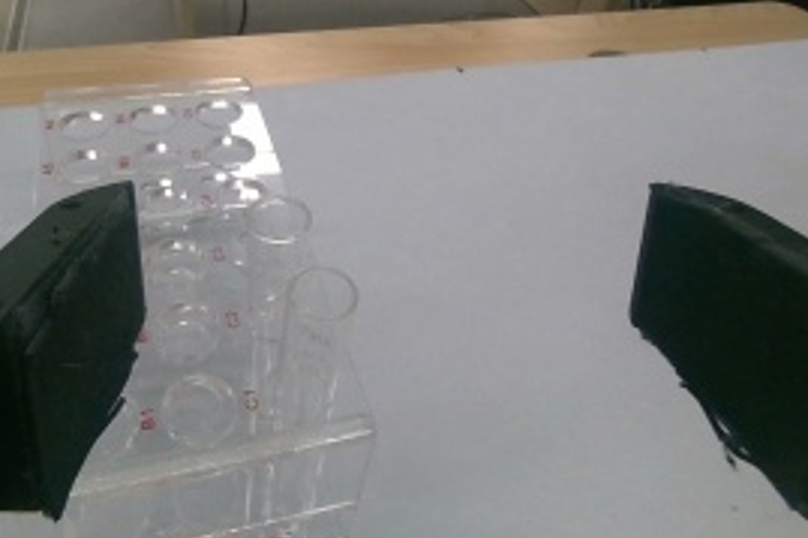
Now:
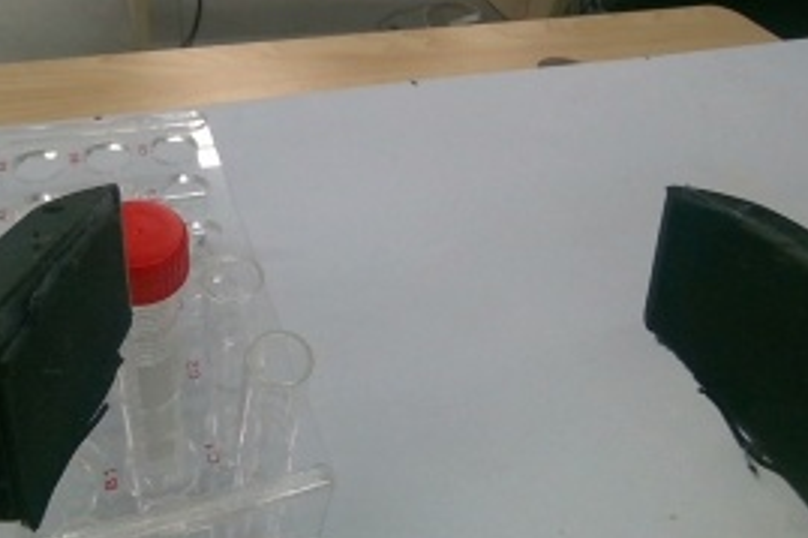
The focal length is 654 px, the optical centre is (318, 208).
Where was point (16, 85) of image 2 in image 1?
[66, 68]
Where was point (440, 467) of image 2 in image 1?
[483, 443]
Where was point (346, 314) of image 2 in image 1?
[388, 289]
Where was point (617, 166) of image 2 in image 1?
[671, 155]
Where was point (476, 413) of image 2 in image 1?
[521, 392]
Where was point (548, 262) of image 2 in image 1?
[598, 247]
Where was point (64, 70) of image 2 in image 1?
[112, 55]
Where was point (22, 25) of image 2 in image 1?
[73, 31]
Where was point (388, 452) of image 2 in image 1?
[430, 426]
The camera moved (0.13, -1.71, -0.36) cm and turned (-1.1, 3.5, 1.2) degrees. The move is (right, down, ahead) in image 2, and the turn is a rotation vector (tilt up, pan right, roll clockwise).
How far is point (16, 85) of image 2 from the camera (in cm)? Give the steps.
In image 1: (66, 68)
Lens distortion: small
Without the rotation = (66, 68) rotated by (1.1, -3.5, -1.2) degrees = (15, 57)
Parallax in y = 57 - 85 = -28 px
Pixels from centre = 57 - 208 = -151 px
Depth = (focal length · move down - pixels from centre · move ahead) / parallax = (654 · (-1.71) - (-151) · (-0.36)) / (-28) = (-1118.34 - 54.36) / (-28) = -1172.7 / (-28) = 41.9 cm
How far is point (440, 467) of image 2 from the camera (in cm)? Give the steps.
In image 1: (483, 443)
Lens distortion: small
Without the rotation = (483, 443) rotated by (1.1, -3.5, -1.2) degrees = (445, 423)
Parallax in y = 423 - 467 = -44 px
Pixels from centre = 423 - 208 = 215 px
Depth = (focal length · move down - pixels from centre · move ahead) / parallax = (654 · (-1.71) - 215 · (-0.36)) / (-44) = (-1118.34 - (-77.4)) / (-44) = -1040.94 / (-44) = 23.7 cm
